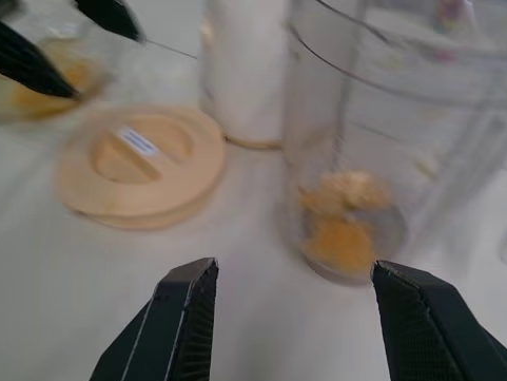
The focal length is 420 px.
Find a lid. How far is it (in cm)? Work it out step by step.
Pixel: (141, 168)
Endpoints: (57, 166), (223, 166)
Span in the image = 223 - 57 = 166 px
Physical span: about 12.5 cm
Depth = focal length * physical span / span in the image = 420 * 12.5 / 166 = 31.6 cm
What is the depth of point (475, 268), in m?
0.30
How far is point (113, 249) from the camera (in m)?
0.30
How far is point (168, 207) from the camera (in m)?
0.30
